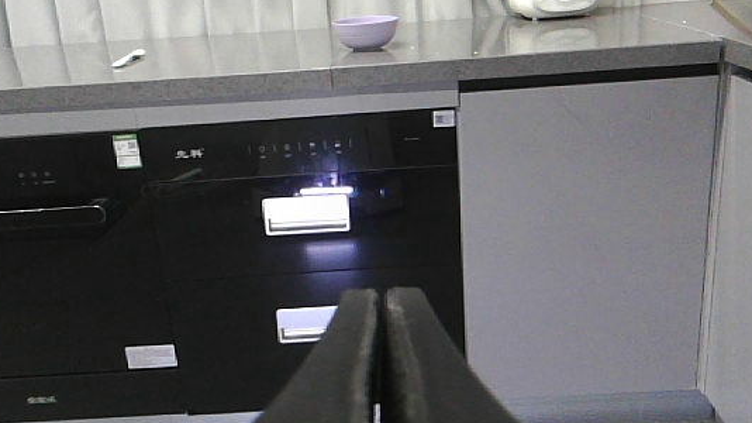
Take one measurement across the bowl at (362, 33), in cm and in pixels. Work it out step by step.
Actual size ≈ 11.3 cm
Edges: (337, 33), (395, 33)
Apparent size = 395 − 337 = 58 px
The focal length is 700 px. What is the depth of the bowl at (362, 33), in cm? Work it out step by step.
Distance from the camera = focal length × actual size / apparent size = 700 × 11.3 / 58 = 136.4 cm
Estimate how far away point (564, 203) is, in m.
1.33
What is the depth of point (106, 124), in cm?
129.1
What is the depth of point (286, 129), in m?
1.29
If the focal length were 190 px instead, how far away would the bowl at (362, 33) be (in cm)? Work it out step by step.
Distance from the camera = focal length × actual size / apparent size = 190 × 11.3 / 58 = 37.0 cm
